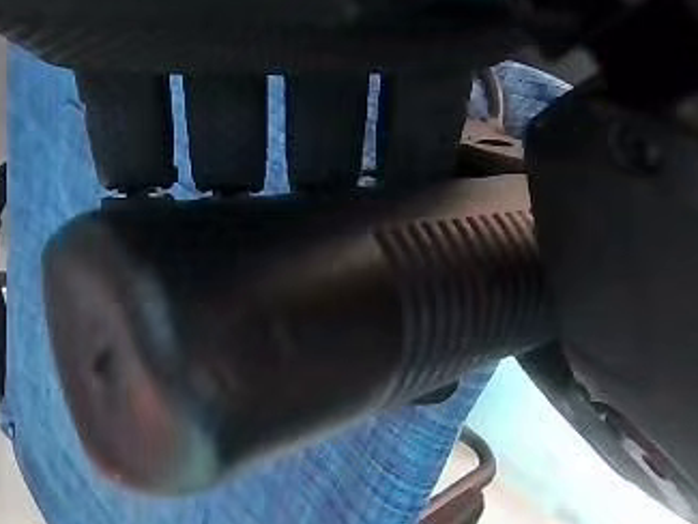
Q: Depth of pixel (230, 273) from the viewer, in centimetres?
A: Around 7.6 centimetres
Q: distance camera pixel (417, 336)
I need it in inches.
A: Around 3.3 inches
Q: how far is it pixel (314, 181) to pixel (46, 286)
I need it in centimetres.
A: Around 5.3 centimetres
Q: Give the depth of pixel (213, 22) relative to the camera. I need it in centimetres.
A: Around 6.0 centimetres
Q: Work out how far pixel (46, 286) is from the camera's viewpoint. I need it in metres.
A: Around 0.077 metres
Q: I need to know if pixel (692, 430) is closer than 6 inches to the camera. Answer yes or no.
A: Yes
